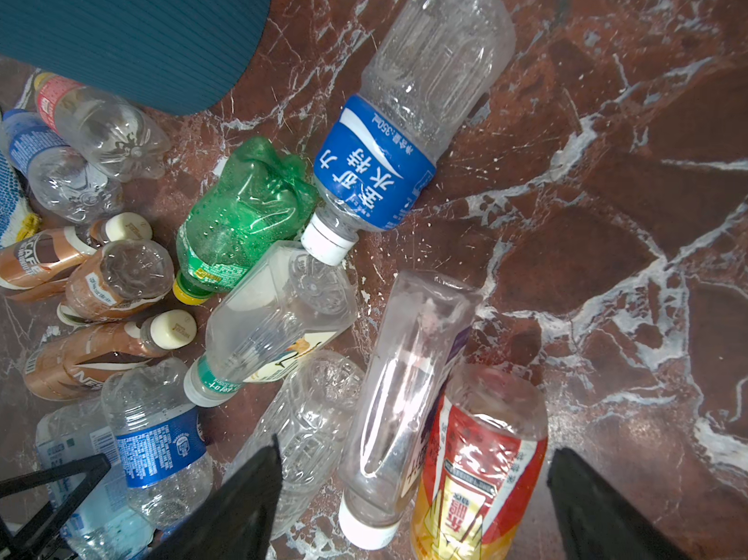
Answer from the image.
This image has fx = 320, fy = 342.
To lose sight of the green bottle seen at (255, 209) as quickly as possible by panning, which way should the camera go, right or left?
Right.
If a background remover erased everything farther away than the nearer of the blue-labelled bottle seen at (446, 49) and the brown bottle seen at (68, 369), would the blue-labelled bottle seen at (446, 49) be erased?
No.
If a reach ended at the green bottle seen at (255, 209) instead of the brown bottle seen at (68, 369), which way must the arm go to fix it, left or right?
Left.
If the blue-labelled bottle seen at (446, 49) is ranked as more distant from the camera than the brown bottle seen at (68, 369), is that ranking correct or wrong?
Wrong.
Scanning the image column by column from right to left, which do you reach first, the brown bottle seen at (68, 369) or the blue-labelled bottle seen at (446, 49)?
The blue-labelled bottle.
Which of the green bottle seen at (255, 209) or the blue-labelled bottle seen at (446, 49) leaves more empty space between itself and the bottom of the image?
The blue-labelled bottle.
